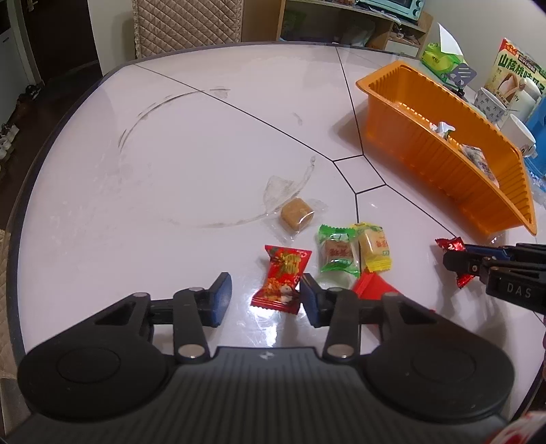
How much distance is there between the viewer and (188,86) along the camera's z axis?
315 millimetres

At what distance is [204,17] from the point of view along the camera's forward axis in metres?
0.755

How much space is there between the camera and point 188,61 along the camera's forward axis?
14.26 inches

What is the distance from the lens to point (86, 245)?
179mm

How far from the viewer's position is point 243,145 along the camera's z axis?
256 millimetres

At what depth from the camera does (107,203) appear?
20.3 cm

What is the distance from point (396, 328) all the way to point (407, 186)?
0.232 meters

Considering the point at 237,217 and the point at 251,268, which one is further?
the point at 237,217

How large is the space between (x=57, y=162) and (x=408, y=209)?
1.319 feet

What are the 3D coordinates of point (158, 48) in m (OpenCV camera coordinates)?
(-0.429, -0.662, 0.782)

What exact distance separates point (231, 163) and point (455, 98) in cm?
37.1

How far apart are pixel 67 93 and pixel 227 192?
96.86 inches

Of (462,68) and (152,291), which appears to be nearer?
(152,291)

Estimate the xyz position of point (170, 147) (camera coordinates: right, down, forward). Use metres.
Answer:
(-0.100, -0.072, 0.246)

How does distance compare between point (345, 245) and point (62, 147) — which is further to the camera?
point (62, 147)

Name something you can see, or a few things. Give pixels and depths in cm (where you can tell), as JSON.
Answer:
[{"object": "round white table", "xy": [188, 137], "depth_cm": 25.6}, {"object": "red printed candy packet", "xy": [282, 277], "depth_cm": 17.2}, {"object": "snack box", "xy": [519, 73]}, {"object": "green candy", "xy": [335, 251], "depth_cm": 18.3}, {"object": "clear-wrapped brown cube", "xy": [296, 213]}, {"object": "yellow candy", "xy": [374, 246], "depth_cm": 18.8}]

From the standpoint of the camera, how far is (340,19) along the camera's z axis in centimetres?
108.8

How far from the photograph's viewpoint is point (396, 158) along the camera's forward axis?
10.90 inches
